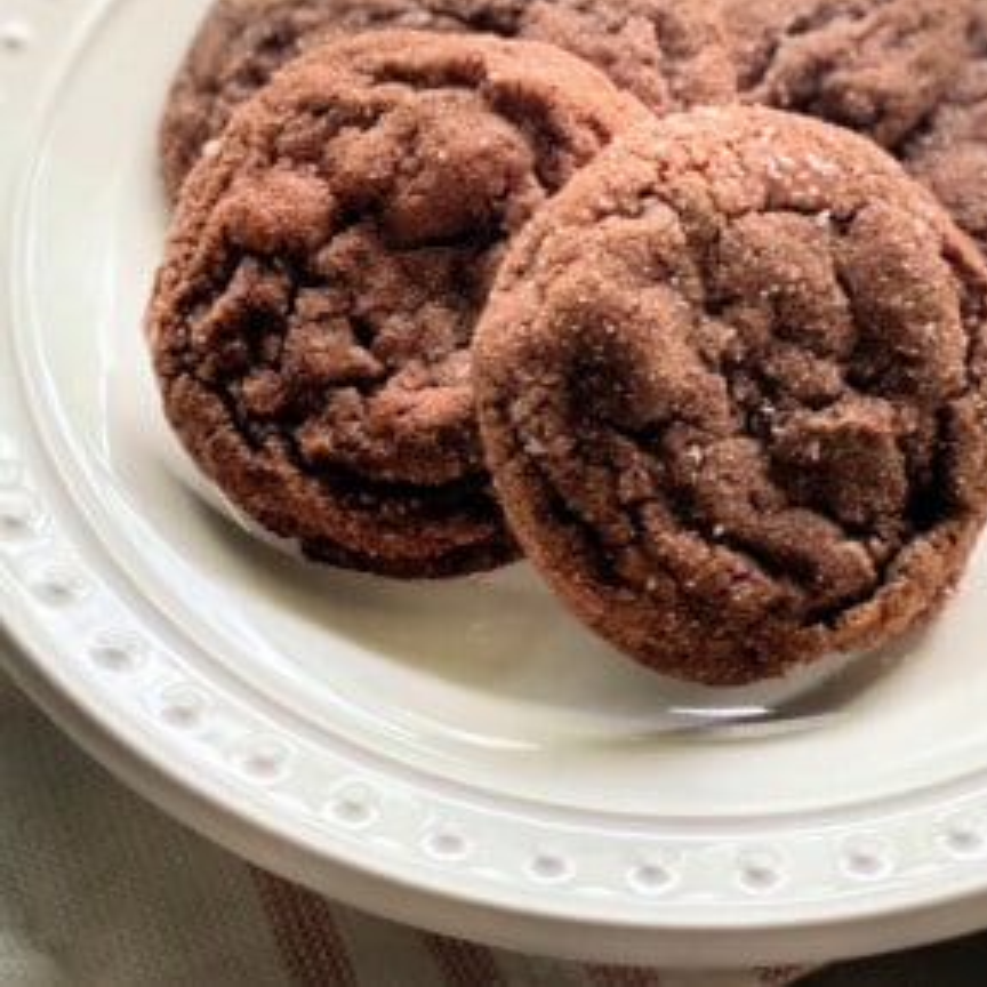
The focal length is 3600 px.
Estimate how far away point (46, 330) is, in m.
0.545
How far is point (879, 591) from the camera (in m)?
0.502
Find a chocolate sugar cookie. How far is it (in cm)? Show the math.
Location: (748, 395)
Edges: (707, 114), (776, 669)
Apparent size = sqrt((776 - 707)**2 + (669 - 114)**2) = 559 px
Real size ~ 7.8 cm
Depth = focal length * real size / apparent size = 3600 * 7.8 / 559 = 50.2 cm
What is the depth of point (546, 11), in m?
0.553
